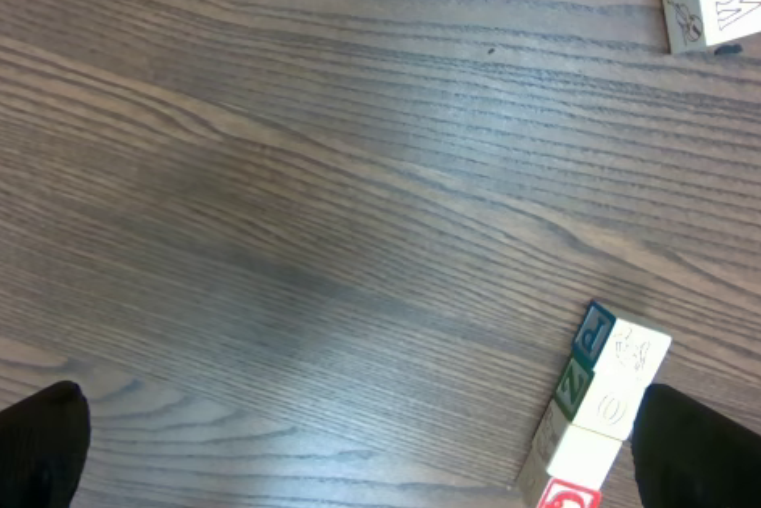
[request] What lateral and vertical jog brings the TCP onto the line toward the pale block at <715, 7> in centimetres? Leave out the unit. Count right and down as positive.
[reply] 15.9, -5.9
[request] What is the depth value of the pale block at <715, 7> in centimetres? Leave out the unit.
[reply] 22.8
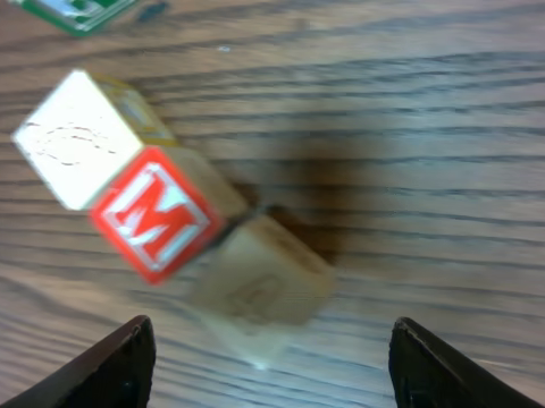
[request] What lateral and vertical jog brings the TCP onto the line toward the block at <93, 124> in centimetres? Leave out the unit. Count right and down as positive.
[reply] -5.0, -4.8
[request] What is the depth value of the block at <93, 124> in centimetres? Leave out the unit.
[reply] 10.3
